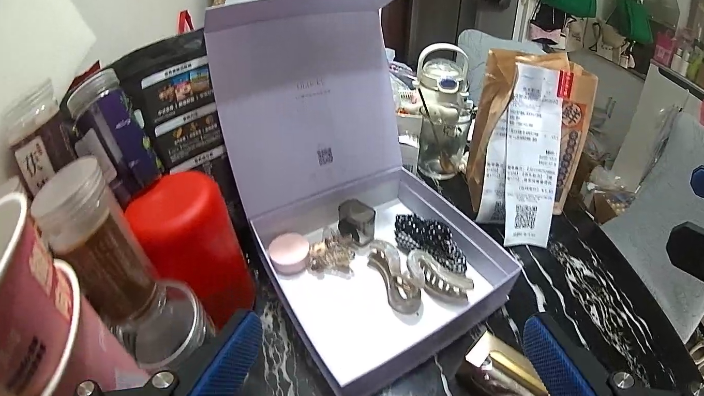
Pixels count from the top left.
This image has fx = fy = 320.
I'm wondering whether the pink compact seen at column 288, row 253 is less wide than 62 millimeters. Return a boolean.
true
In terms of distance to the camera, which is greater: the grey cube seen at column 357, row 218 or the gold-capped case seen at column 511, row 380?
The grey cube is the more distant one.
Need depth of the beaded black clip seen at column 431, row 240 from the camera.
The camera is 362 millimeters from the beaded black clip seen at column 431, row 240.
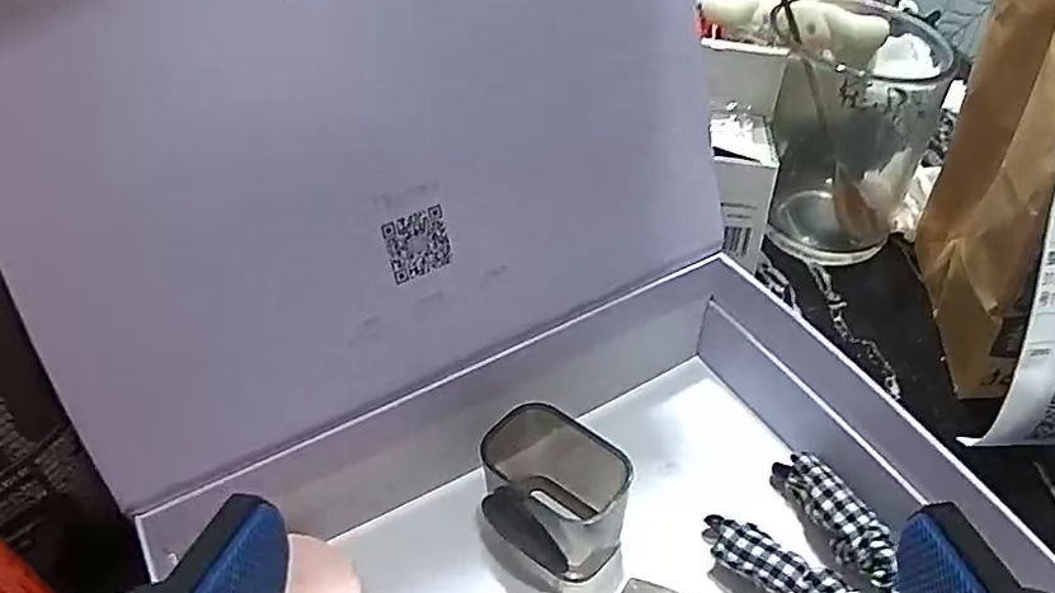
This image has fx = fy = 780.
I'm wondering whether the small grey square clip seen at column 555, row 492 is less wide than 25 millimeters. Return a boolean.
false
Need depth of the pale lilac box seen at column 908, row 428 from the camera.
The camera is 231 millimeters from the pale lilac box seen at column 908, row 428.
